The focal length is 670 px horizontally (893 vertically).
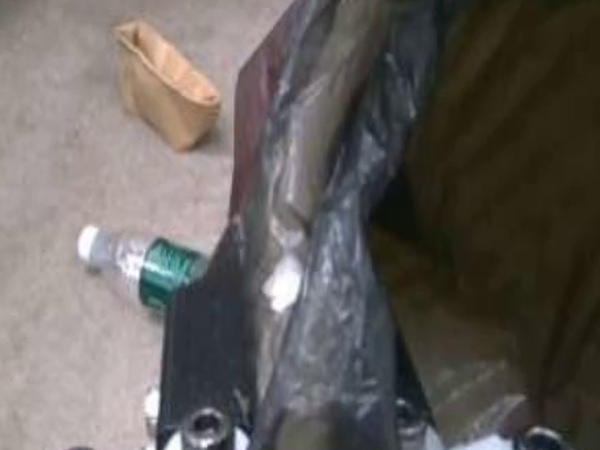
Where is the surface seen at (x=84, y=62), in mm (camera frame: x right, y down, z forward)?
(-321, -182, 975)

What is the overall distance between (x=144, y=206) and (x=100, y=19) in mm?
362

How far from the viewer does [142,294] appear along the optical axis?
26.62 inches

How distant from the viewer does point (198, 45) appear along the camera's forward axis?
1.020 m

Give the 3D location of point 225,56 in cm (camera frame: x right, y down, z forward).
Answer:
(-11.3, -18.8, 100.8)

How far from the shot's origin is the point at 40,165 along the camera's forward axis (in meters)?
0.831

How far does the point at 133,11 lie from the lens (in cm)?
107.1

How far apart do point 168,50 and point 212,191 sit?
17.2 centimetres

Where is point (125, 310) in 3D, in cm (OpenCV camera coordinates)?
(-18.6, 6.9, 69.9)

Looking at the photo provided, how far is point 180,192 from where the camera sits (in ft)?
2.678

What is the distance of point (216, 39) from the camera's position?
1.033 m

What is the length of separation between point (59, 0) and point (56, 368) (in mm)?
596

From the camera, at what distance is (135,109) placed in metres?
0.906

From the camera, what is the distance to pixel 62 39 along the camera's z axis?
1008 millimetres

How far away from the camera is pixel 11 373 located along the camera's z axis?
2.107 ft
